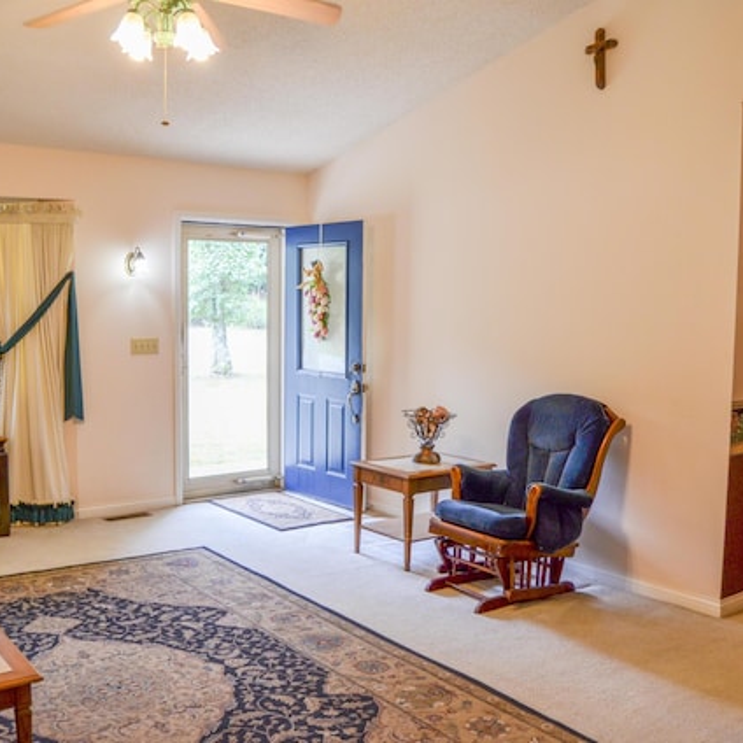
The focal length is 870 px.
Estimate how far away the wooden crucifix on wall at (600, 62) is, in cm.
436.7
